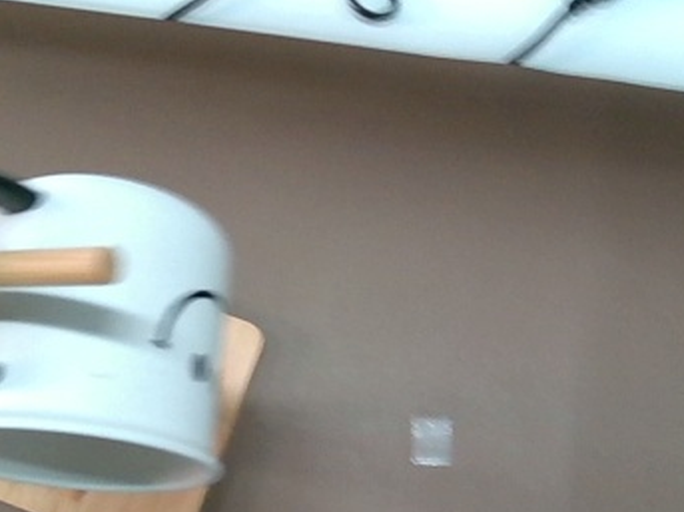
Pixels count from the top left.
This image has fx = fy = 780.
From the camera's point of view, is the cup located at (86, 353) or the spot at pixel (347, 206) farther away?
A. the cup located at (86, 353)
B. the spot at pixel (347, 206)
B
